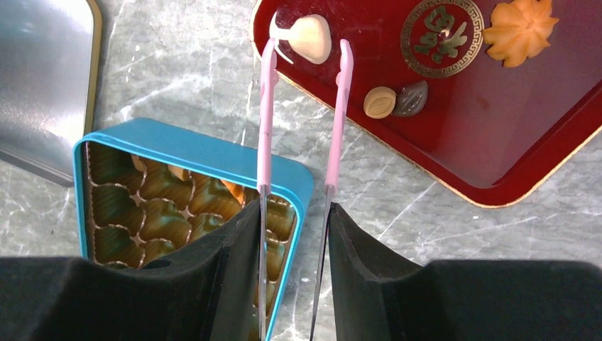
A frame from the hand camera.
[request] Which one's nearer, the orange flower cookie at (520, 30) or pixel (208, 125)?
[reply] The orange flower cookie at (520, 30) is closer to the camera.
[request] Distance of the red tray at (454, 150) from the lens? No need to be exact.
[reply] Depth: 242 mm.
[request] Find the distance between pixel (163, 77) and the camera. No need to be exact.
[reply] The camera is 260 mm from pixel (163, 77).
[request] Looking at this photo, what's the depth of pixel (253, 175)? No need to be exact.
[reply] Close to 227 mm.
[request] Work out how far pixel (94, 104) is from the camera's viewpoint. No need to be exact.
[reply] Its depth is about 281 mm.
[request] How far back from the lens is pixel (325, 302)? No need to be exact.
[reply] Roughly 324 mm from the viewpoint.
